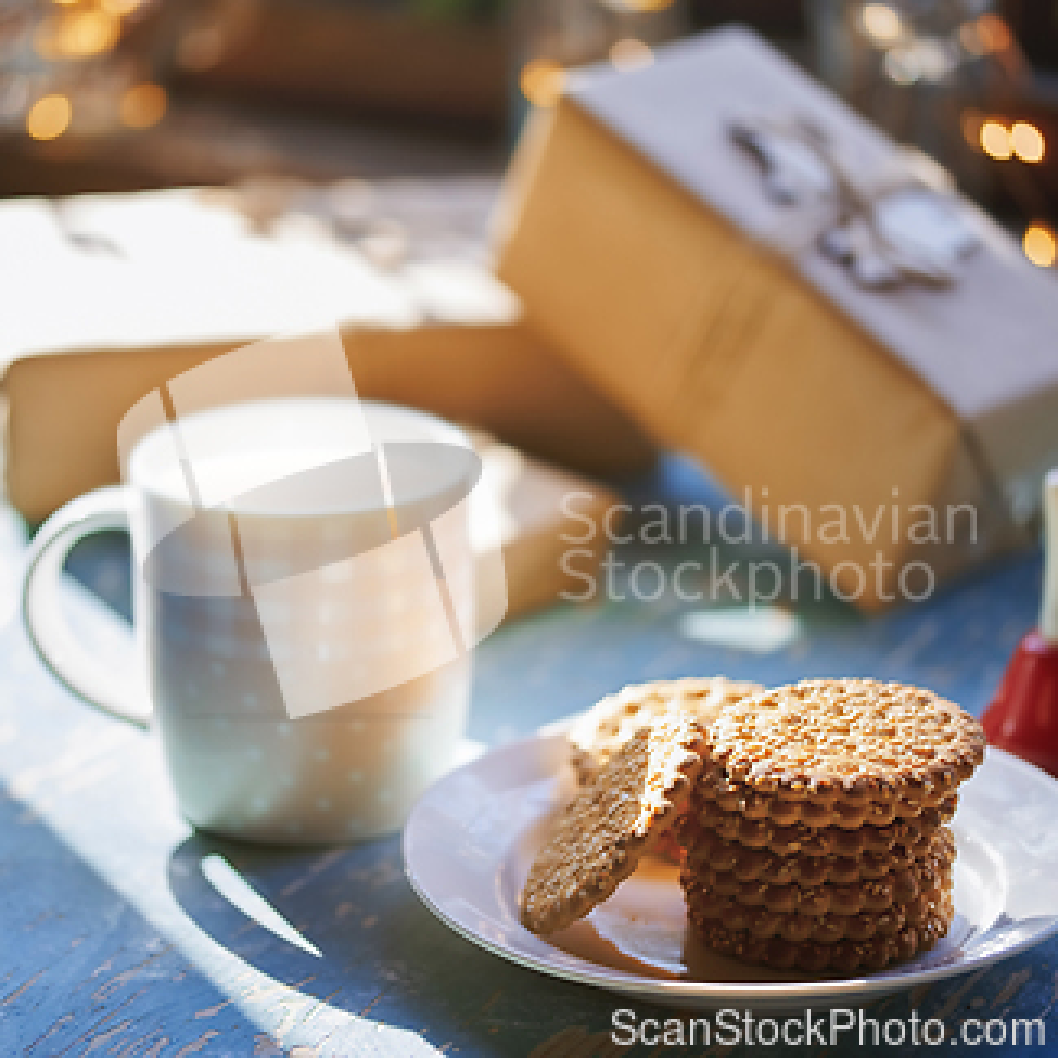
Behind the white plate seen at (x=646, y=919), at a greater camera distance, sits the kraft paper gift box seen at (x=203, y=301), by 10 inches.
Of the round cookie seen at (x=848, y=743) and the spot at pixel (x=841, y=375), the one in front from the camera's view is the round cookie seen at (x=848, y=743).
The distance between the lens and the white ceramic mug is 24 inches.
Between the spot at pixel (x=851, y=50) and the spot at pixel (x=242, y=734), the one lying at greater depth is the spot at pixel (x=851, y=50).
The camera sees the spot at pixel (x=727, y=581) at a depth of 32 inches.
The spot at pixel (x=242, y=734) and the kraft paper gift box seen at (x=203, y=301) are 11 inches apart.
